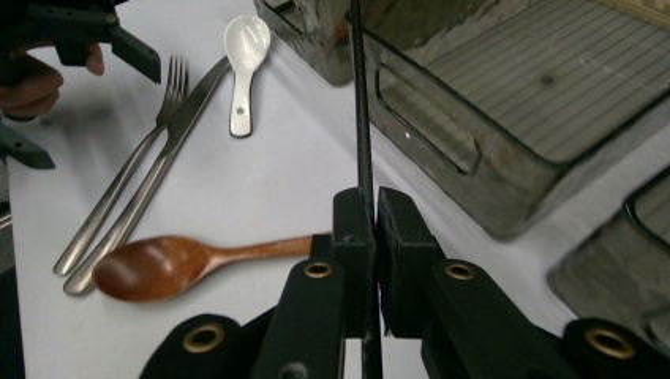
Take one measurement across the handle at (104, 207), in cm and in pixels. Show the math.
Physical size ≈ 13.0 cm
Endpoints: (59, 273), (161, 125)
Size in the image = √((161 − 59)² + (273 − 125)²) = 180 px
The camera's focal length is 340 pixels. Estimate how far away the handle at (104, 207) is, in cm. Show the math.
Depth = focal length × physical size / size in the image = 340 × 13.0 / 180 = 24.6 cm
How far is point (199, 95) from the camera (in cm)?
29.6
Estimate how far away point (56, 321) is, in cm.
20.8
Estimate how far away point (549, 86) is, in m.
0.26
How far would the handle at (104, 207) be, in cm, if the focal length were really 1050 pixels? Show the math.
Depth = focal length × physical size / size in the image = 1050 × 13.0 / 180 = 75.8 cm
